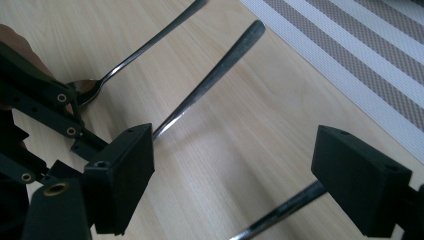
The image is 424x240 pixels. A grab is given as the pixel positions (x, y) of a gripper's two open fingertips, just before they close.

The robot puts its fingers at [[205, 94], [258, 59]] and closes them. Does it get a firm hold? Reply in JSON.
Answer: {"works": false, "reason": "too_narrow"}

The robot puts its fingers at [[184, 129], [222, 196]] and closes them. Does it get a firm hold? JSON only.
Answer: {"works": false, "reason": "misses"}

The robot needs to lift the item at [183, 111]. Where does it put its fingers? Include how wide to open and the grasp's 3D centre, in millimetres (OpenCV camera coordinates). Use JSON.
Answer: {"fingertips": [[209, 63], [234, 114]], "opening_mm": 46, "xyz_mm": [7, -23, 153]}

